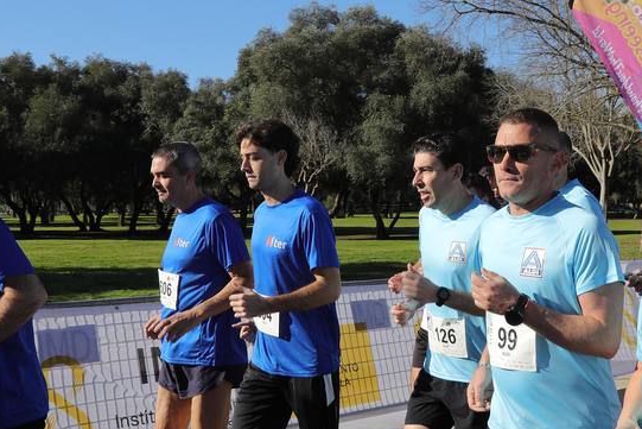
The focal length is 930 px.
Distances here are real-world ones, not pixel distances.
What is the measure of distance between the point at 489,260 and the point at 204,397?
212 cm

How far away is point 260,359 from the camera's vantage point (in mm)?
4799

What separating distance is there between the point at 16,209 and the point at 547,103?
3504 cm

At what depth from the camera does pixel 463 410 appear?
4.40m

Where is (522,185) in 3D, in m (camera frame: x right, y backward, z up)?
(0.71, -3.21, 0.10)

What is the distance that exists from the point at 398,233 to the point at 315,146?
11099 mm

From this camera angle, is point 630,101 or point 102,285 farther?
point 102,285

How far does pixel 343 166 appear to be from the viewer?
41559mm

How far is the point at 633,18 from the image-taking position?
311 inches

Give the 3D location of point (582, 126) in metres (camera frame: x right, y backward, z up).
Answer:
(8.12, -28.24, 2.76)

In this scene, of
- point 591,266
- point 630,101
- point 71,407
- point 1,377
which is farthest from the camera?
point 630,101

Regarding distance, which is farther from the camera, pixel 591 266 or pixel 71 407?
pixel 71 407

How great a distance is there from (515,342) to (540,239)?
14.6 inches

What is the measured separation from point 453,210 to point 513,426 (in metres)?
1.78

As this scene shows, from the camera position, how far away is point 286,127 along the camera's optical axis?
16.6 ft

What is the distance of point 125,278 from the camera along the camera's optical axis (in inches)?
916

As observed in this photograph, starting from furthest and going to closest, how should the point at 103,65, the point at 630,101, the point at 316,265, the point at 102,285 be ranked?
the point at 103,65 → the point at 102,285 → the point at 630,101 → the point at 316,265

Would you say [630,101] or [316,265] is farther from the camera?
[630,101]

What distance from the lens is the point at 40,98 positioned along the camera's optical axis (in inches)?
1911

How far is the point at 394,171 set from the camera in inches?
1585

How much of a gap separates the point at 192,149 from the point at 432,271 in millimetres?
1396

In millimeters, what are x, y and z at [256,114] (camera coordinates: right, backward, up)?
(-2527, -40916, 4219)

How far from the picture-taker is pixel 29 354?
387cm
